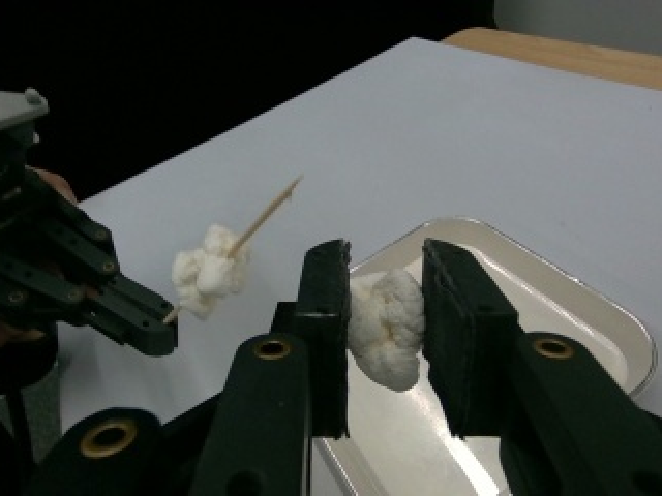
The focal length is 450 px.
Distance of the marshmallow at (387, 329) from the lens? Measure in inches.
3.7 in
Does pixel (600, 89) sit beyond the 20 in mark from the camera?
Nope
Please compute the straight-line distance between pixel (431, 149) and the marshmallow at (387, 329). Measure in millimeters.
327 mm
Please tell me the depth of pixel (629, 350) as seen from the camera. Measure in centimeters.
20.3 cm
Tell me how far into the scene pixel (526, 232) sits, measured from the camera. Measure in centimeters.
28.8 cm
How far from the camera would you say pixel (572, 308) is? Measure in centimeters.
23.2 cm
